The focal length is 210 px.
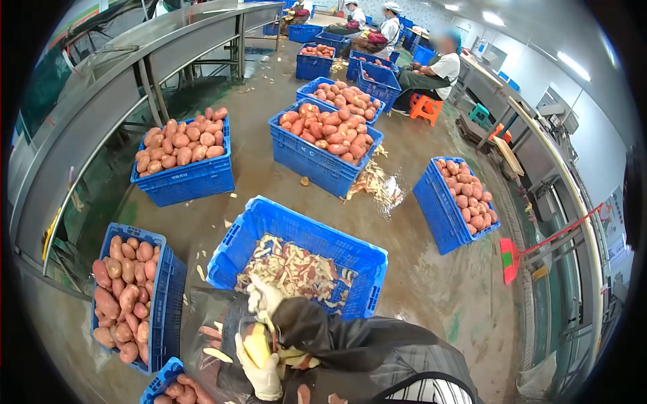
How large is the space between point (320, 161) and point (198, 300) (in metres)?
0.838

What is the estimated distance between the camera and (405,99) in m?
1.831

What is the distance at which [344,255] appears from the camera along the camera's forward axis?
0.877m

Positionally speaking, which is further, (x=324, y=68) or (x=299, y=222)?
(x=324, y=68)

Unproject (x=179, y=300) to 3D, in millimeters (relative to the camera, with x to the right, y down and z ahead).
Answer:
(-672, 470, 689)

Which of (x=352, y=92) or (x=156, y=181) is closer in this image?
(x=156, y=181)

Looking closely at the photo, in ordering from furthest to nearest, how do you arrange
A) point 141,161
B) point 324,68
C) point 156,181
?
point 324,68 → point 156,181 → point 141,161

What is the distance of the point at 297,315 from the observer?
1.296 feet

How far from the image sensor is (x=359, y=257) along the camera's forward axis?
844mm

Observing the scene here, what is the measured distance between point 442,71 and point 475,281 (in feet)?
5.970

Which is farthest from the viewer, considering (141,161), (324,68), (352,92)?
(324,68)

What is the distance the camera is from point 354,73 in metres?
2.035

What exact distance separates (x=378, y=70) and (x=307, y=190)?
1791 mm

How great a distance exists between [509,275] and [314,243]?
1.544 m

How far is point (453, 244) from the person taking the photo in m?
1.033

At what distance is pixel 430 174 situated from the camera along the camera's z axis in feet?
3.801

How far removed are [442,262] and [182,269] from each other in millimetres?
1446

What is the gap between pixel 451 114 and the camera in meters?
2.347

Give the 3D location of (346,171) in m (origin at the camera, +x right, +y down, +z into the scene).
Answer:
(0.107, -0.129, 1.009)

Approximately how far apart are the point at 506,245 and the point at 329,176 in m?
1.602

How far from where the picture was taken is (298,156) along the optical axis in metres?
1.120

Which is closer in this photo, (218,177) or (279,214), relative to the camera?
(279,214)

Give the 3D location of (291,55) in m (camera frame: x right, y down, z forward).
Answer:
(-0.576, -2.483, 2.927)
